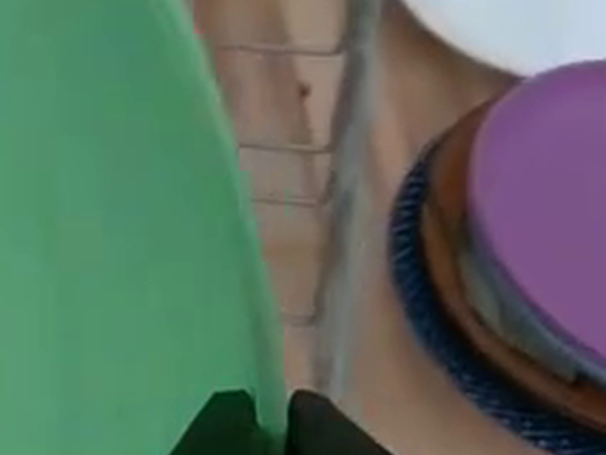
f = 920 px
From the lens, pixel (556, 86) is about 19.5 in away.
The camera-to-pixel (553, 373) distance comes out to 16.5 in.
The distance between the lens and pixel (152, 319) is 4.8 in.
